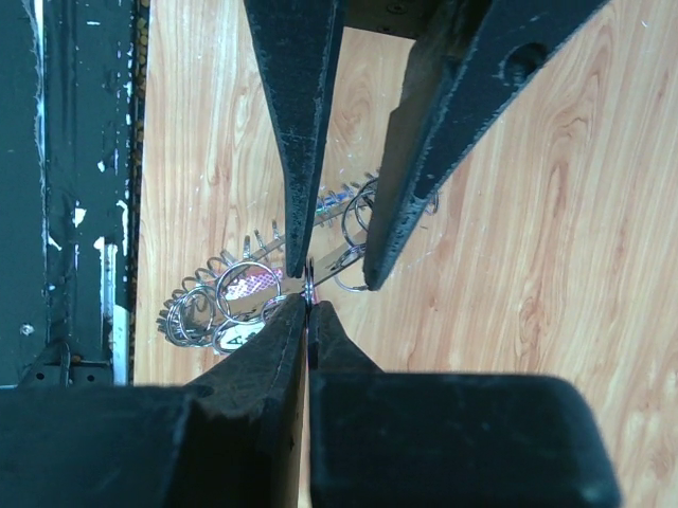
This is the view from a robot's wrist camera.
The depth of the point at (368, 272) is 14.0 centimetres.
Taking depth into account, the point at (439, 293) and the point at (245, 250) are 18.1 centimetres apart.
Of the point at (665, 37) and the point at (456, 159), the camera is closer to the point at (456, 159).
The distance of the point at (587, 176) from the point at (612, 266) is about 9.5 centimetres.
The point at (587, 176) sits 42.1 centimetres from the camera.
In terms of distance to the camera, between the point at (245, 250) and the point at (612, 266) the larger belongs to the point at (612, 266).
